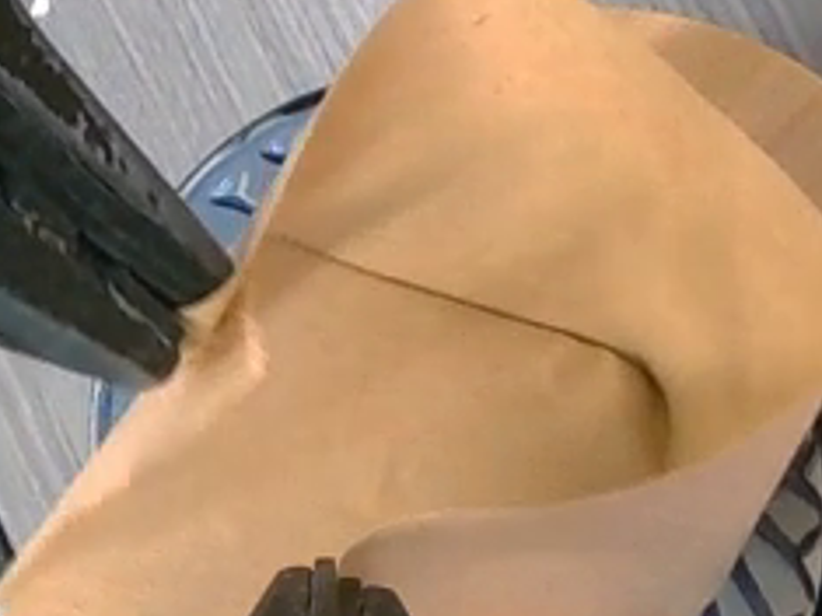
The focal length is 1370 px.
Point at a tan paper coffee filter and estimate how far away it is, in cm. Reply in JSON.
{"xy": [519, 355], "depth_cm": 15.3}
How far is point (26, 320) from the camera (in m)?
0.12
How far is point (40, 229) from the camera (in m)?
0.12
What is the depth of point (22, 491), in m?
0.44
